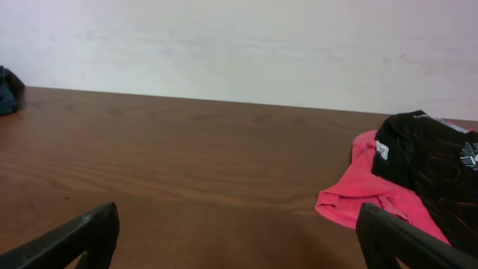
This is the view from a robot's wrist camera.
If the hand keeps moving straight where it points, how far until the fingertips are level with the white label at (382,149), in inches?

about 12.2 inches

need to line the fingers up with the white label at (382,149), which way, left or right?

right

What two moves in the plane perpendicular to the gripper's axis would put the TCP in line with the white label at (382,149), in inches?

right: 10.2 inches / down: 5.3 inches

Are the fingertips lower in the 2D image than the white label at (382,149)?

yes

